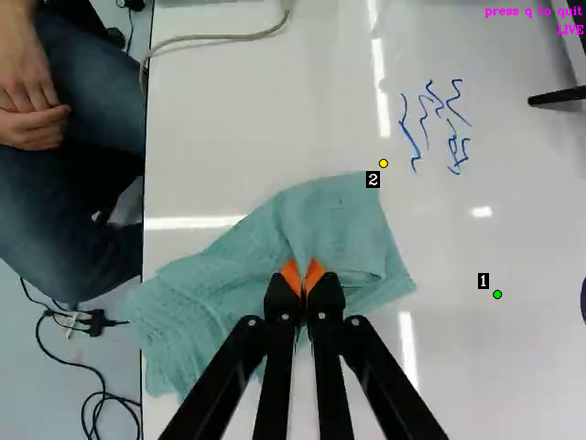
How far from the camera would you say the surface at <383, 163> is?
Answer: 0.237 m
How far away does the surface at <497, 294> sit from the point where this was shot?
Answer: 0.223 m
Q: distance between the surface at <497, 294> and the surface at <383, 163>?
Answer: 0.180 m
